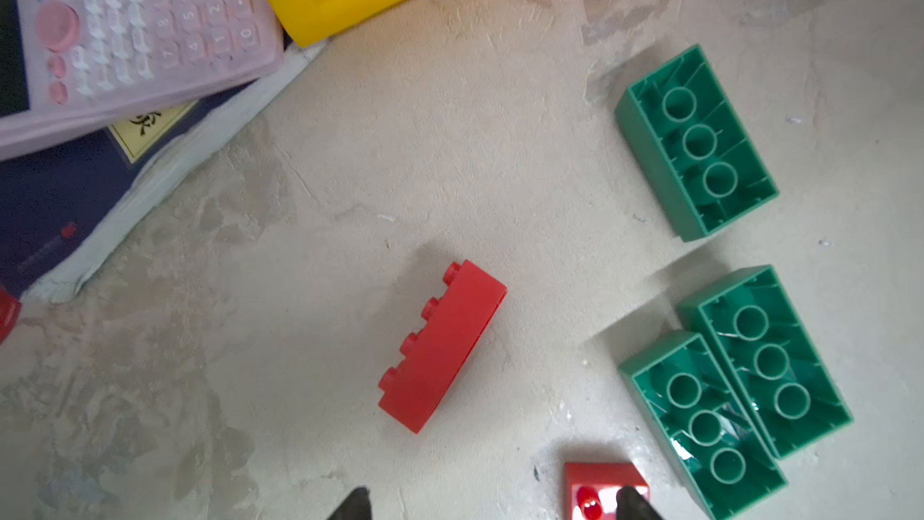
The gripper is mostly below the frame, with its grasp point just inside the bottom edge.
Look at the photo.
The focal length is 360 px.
* **the small red plastic brick near (435, 351) L/R of the jaws:** left
* **the calculator near (108, 55) forward offset from the gripper tips along the approach axis:** 12.1 cm
* **the small red plastic brick near (435, 351) offset above or below gripper aim (wrist camera):** up 0.8 cm
* **lateral correction for the calculator near (108, 55):** left
* **end effector to the small red plastic brick near (435, 351) axial:** 5.4 cm
* **gripper-frame up/down to the calculator near (108, 55):** up 10.6 cm
